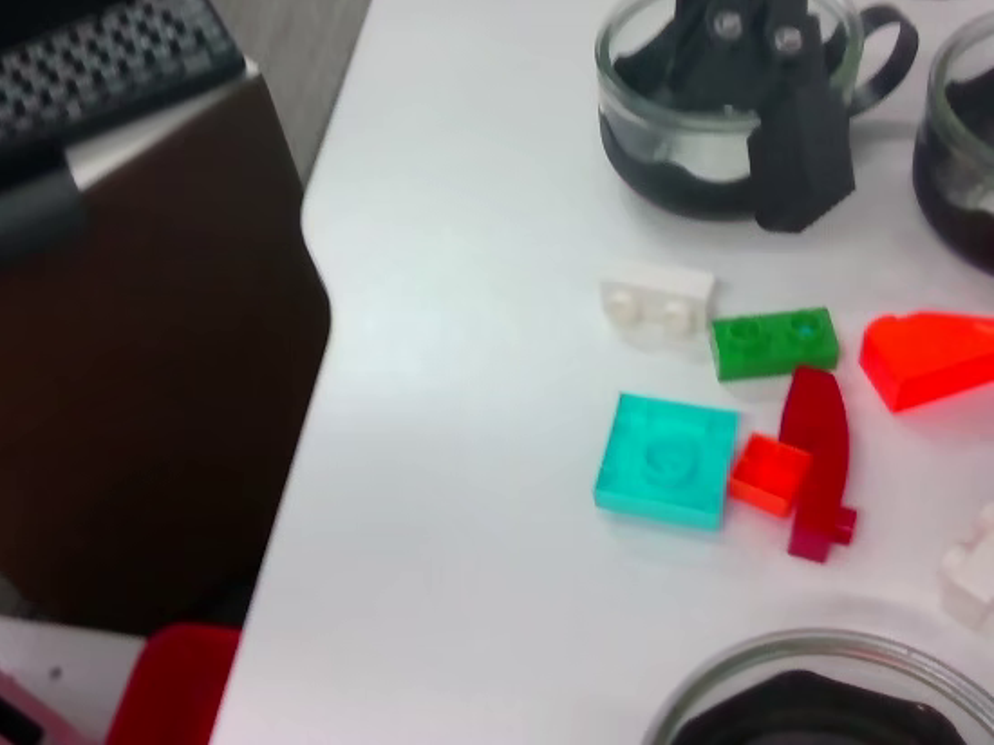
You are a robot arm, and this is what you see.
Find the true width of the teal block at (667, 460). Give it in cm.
3.1 cm
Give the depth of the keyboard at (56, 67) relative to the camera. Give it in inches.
29.5 in
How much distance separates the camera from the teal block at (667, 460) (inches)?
11.1 in
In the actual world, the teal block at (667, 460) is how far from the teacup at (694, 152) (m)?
0.088 m
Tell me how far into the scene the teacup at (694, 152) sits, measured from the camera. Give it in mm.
308 mm
